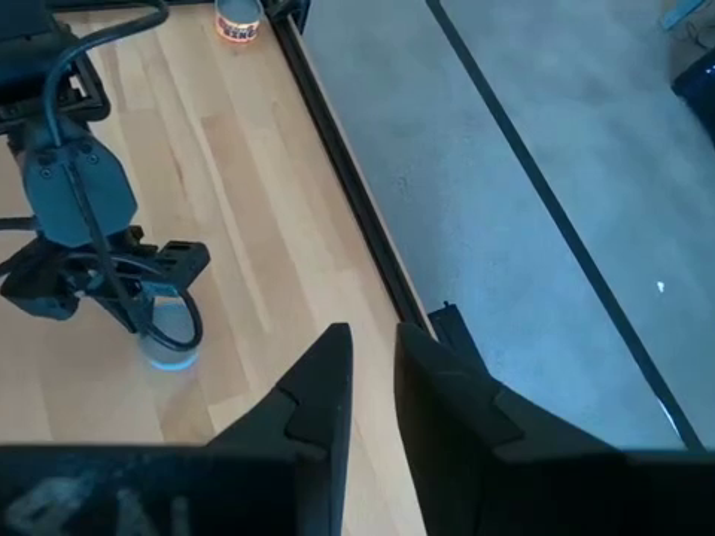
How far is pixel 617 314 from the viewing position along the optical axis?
1839 mm

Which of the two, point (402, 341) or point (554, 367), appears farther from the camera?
point (554, 367)

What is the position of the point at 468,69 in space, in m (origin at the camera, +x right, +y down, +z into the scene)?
(0.467, -0.848, 2.083)

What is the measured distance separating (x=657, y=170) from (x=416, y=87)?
116.4cm

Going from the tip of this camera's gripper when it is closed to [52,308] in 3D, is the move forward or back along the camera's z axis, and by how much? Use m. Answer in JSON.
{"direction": "forward", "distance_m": 0.223}

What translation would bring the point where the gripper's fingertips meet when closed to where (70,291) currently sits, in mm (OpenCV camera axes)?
(-214, 0, 229)

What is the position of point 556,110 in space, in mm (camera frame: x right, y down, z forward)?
(861, -686, 2162)

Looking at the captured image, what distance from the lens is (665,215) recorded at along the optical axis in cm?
212.9

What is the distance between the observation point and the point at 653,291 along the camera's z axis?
194.1cm

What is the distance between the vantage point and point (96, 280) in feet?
1.188

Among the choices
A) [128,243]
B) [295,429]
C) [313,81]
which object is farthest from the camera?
[313,81]

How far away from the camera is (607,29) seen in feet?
8.254

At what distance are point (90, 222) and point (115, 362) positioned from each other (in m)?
0.220

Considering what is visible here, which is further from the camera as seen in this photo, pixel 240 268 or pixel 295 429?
pixel 240 268

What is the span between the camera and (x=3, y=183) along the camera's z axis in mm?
488

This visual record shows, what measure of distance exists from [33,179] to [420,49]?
2018 mm

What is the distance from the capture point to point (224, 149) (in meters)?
0.591

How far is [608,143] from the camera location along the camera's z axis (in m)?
2.190

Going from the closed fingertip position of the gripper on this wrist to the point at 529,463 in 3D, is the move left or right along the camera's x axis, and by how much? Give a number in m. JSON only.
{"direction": "right", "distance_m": 0.016}

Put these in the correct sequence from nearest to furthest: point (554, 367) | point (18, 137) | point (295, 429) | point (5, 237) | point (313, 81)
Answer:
point (295, 429) < point (18, 137) < point (5, 237) < point (313, 81) < point (554, 367)

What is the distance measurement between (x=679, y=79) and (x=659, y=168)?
61.1 centimetres

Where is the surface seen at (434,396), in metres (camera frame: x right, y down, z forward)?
(0.012, 0.020, 0.076)

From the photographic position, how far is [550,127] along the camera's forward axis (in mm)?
2107

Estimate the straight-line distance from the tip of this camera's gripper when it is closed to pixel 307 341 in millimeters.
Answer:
434

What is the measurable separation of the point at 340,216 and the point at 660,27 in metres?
2.901

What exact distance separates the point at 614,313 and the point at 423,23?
142.0 cm

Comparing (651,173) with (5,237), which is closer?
(5,237)
